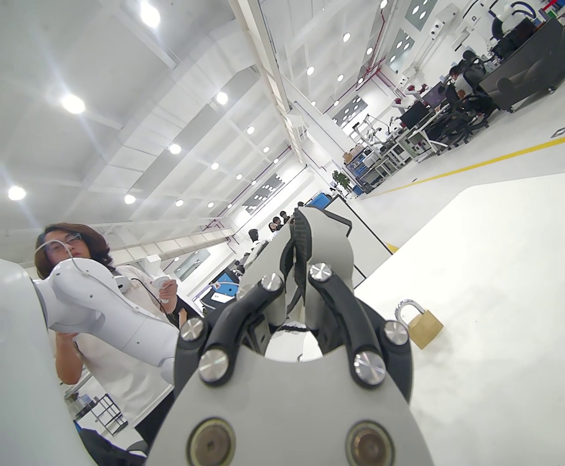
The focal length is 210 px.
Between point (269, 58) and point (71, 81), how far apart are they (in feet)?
8.429

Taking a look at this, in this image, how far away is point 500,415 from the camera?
0.150 meters

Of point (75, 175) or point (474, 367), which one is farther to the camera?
point (75, 175)

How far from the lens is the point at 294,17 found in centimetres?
319.6

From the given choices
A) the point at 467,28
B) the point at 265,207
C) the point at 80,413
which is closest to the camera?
the point at 467,28

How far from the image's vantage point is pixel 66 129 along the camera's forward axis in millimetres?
2369

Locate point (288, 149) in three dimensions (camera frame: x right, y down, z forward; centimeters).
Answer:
(7.6, -230.4, 657.1)

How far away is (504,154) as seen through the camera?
2098mm

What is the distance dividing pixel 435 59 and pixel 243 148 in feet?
18.294

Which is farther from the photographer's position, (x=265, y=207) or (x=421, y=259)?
(x=265, y=207)

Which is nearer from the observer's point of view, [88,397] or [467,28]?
[467,28]

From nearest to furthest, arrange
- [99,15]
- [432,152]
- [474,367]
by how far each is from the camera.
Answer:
[474,367] → [99,15] → [432,152]

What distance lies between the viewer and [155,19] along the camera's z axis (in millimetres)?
2025

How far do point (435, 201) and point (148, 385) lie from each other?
3.150m

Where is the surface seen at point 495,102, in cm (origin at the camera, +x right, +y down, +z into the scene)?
(316.3, -184.3, 294.6)

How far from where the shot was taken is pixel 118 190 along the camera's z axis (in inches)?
140.75

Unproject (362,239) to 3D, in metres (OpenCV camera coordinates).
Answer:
(0.774, 0.162, 2.146)

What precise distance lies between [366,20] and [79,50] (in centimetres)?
541.6

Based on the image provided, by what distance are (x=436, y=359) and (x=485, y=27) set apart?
4.588 metres

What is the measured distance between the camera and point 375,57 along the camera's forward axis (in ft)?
19.083

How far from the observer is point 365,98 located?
632.0 centimetres

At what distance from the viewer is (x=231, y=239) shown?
632.0 cm

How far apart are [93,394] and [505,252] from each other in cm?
611.2
